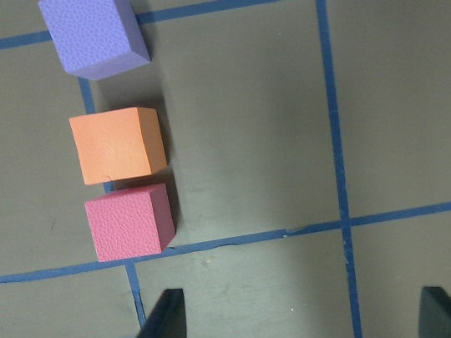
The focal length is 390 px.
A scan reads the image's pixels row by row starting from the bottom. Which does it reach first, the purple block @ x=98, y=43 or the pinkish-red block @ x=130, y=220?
the pinkish-red block
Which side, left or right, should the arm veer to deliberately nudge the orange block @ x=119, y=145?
left
